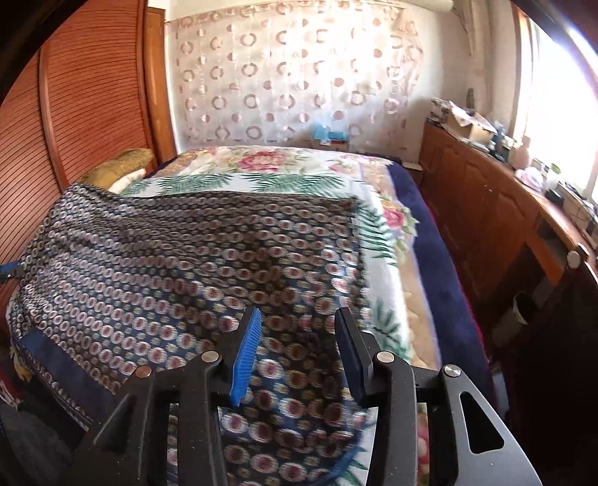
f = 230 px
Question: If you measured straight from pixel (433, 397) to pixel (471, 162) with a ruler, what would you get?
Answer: Approximately 60 inches.

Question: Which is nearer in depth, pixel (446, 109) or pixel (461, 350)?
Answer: Pixel (461, 350).

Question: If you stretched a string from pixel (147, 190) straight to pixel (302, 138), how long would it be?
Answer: Approximately 69 inches.

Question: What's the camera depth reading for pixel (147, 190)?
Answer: Approximately 16 inches.

